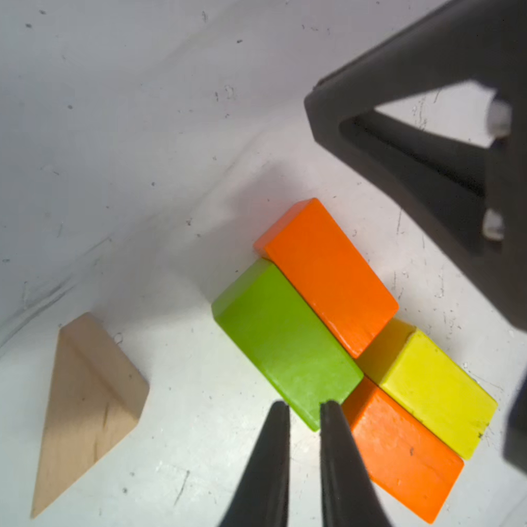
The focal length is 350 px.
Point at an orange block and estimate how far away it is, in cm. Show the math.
Location: (305, 244)
Endpoints: (305, 299), (358, 251)
Size in pixels = sqrt((358 - 305)**2 + (299 - 251)**2) = 72 px
Real size ~ 2.9 cm
Depth = focal length * real size / size in pixels = 350 * 2.9 / 72 = 14.1 cm
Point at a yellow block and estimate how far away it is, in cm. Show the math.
Location: (406, 365)
Endpoints: (410, 412), (454, 362)
Size in pixels = sqrt((454 - 410)**2 + (412 - 362)**2) = 67 px
Real size ~ 2.9 cm
Depth = focal length * real size / size in pixels = 350 * 2.9 / 67 = 15.1 cm
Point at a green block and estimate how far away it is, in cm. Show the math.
Location: (261, 311)
Endpoints: (259, 369), (318, 318)
Size in pixels = sqrt((318 - 259)**2 + (369 - 318)**2) = 78 px
Real size ~ 2.9 cm
Depth = focal length * real size / size in pixels = 350 * 2.9 / 78 = 13.0 cm
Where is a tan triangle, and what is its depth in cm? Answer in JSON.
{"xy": [97, 395], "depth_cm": 11.8}
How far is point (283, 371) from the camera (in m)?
0.137
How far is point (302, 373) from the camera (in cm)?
13.9
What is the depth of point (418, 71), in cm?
6.5
